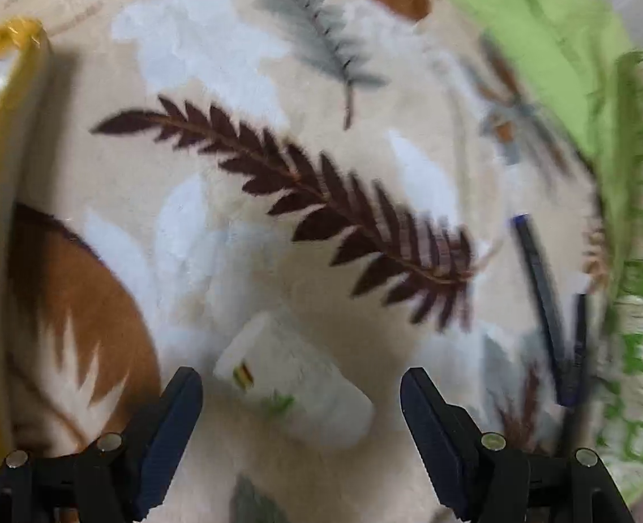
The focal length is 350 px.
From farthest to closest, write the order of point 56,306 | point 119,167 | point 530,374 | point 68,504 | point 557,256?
point 557,256 → point 530,374 → point 119,167 → point 56,306 → point 68,504

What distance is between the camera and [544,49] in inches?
9.96

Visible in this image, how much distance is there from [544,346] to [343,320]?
16.5 centimetres

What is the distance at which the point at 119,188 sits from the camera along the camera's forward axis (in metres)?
0.129

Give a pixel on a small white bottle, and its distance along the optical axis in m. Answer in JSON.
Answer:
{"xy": [295, 383], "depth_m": 0.140}

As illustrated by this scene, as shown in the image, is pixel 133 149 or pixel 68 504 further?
pixel 133 149

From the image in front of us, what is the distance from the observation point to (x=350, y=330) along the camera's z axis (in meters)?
0.155

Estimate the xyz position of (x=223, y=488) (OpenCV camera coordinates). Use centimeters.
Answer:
(-3.9, 9.3, 11.7)

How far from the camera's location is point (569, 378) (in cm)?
21.0

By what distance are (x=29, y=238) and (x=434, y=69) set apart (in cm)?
26.9

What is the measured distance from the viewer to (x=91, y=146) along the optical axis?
127 millimetres

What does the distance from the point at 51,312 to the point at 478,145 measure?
0.841ft

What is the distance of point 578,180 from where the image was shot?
0.836 feet

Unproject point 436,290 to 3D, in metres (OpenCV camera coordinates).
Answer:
(0.061, 0.015, 0.177)

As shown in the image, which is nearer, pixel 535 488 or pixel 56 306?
pixel 535 488

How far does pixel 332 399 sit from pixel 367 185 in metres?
0.105

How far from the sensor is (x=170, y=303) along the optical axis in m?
0.128

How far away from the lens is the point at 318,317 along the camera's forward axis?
15.1 cm
